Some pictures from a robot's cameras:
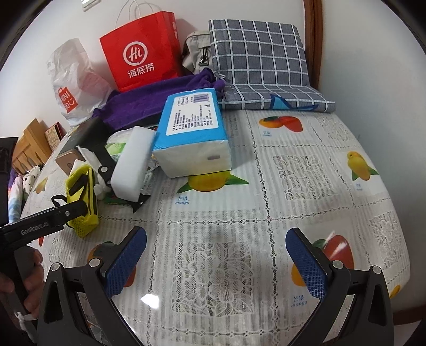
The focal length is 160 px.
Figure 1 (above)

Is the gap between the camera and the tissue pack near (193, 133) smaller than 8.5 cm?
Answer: No.
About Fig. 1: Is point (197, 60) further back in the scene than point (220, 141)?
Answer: Yes.
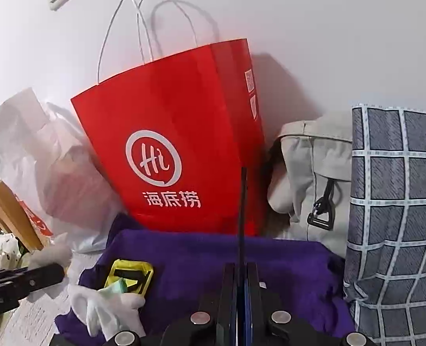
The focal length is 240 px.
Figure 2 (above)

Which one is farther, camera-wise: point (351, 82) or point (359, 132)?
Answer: point (351, 82)
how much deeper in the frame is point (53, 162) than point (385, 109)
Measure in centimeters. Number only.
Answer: 16.9
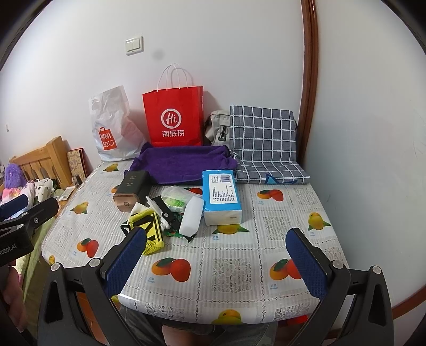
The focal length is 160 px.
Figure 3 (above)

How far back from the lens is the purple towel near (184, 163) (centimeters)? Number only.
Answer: 61.7
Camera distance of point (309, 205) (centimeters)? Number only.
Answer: 44.3
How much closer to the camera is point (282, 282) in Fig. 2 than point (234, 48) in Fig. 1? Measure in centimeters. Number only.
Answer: 5.4
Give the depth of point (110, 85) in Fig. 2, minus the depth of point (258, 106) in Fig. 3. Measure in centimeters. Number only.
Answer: -42.7
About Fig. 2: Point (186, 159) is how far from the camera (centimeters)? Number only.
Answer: 28.8
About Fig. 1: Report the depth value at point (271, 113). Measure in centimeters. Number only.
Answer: 30.1
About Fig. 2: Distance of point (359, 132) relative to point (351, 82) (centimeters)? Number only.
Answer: 15.9
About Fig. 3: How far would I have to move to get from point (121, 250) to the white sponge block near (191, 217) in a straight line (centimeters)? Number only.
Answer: 27.1
